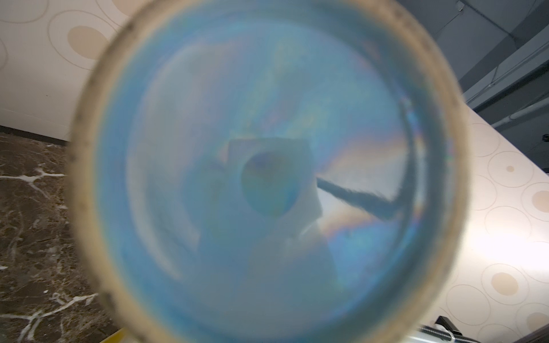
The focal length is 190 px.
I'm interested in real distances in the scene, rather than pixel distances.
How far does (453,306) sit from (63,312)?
35.99 inches

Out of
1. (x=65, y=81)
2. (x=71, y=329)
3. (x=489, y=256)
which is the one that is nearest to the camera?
(x=71, y=329)

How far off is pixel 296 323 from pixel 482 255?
723mm

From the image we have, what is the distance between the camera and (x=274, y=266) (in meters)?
0.202

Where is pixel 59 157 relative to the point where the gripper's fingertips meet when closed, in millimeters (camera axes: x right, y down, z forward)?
(-446, -79, 308)

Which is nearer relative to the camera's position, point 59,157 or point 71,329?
point 71,329

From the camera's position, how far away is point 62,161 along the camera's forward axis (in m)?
0.401

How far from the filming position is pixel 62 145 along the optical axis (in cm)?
42.8

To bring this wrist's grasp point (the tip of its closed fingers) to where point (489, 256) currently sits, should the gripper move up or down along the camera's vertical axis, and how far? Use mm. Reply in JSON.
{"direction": "down", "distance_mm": 183}

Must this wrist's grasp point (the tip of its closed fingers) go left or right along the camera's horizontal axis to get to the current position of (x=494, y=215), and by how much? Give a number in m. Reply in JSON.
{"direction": "right", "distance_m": 0.669}

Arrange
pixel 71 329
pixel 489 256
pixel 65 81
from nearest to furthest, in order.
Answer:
pixel 71 329, pixel 65 81, pixel 489 256

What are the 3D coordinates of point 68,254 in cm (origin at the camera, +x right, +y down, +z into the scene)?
(-34.3, 13.0, 32.2)

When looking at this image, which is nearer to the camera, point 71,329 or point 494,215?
point 71,329

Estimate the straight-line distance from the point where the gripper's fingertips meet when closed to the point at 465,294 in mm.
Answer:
801

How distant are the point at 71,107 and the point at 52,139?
0.078 meters

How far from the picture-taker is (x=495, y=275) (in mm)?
558

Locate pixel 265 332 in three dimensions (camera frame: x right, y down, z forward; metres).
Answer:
(-0.002, 0.046, 0.059)

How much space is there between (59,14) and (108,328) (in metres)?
0.481

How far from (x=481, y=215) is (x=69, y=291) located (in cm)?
99.8

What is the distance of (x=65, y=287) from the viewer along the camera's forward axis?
0.970ft

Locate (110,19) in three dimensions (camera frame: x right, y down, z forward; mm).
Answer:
(-295, -259, 350)

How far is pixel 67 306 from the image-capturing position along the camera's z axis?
0.936 ft

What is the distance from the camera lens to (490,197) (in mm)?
586

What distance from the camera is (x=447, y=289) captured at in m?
0.583

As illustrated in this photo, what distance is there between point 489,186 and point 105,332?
39.18 inches

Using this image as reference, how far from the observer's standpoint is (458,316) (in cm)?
56.7

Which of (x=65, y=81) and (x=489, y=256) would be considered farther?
(x=489, y=256)
